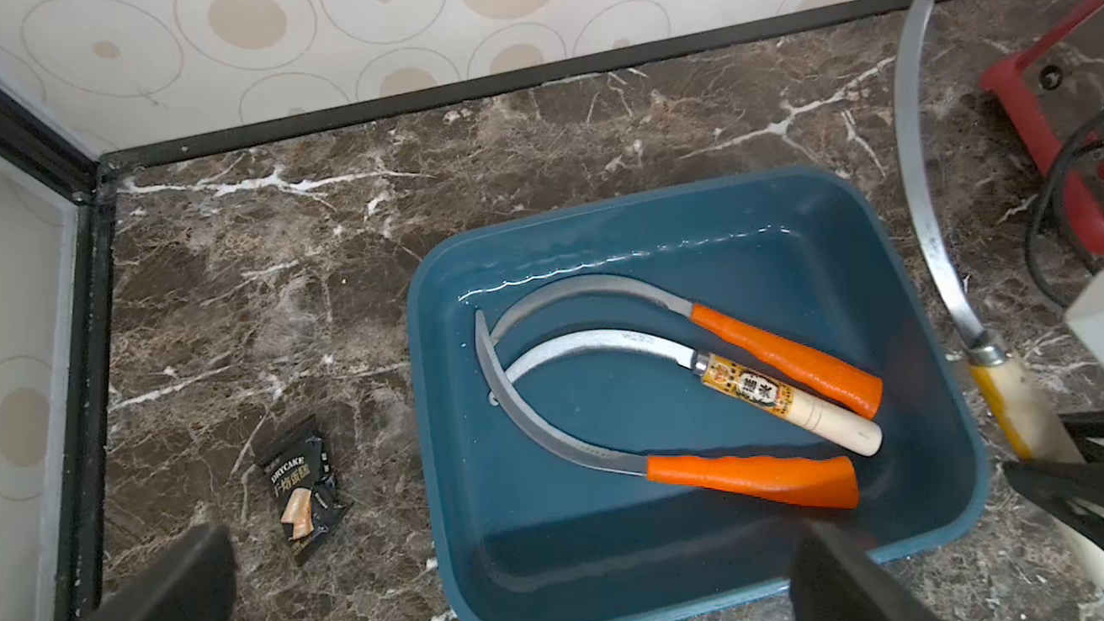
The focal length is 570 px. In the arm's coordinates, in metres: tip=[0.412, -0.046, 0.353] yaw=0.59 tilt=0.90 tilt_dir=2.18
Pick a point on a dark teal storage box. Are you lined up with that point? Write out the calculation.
Dark teal storage box: at (579, 555)
Spot straight below the gripper: (521, 519)
Gap right in the picture ≈ 0.040 m
Gap up in the picture ≈ -0.021 m
Picture right, in the arm's axes = (cos(yaw), sin(yaw)) = (cos(0.59), sin(0.59)) = (0.831, 0.556)
Picture up, in the arm's axes = (-sin(yaw), cos(yaw)) = (-0.556, 0.831)
Move = gap right × picture right + gap up × picture up = 0.040 × (0.831, 0.556) + (-0.021) × (-0.556, 0.831) = (0.045, 0.005) m
Target = tip + move = (0.412, -0.046) + (0.045, 0.005) = (0.457, -0.041) m
Length of the move = √(0.045² + 0.005²) = 0.045 m
Lined up (within 0.02 m)? 0.045 ≥ 0.02, so no
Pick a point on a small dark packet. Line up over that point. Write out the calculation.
Small dark packet: at (298, 471)
Spot straight below the gripper: (521, 519)
Gap right in the picture ≈ -0.157 m
Gap up in the picture ≈ 0.029 m
Picture right, in the arm's axes = (cos(yaw), sin(yaw)) = (cos(0.59), sin(0.59)) = (0.831, 0.556)
Picture up, in the arm's axes = (-sin(yaw), cos(yaw)) = (-0.556, 0.831)
Move = gap right × picture right + gap up × picture up = -0.157 × (0.831, 0.556) + 0.029 × (-0.556, 0.831) = (-0.147, -0.063) m
Target = tip + move = (0.412, -0.046) + (-0.147, -0.063) = (0.265, -0.109) m
Length of the move = √((-0.147)² + (-0.063)²) = 0.160 m
Lined up before the move (within 0.02 m)? 0.160 ≥ 0.02, so no
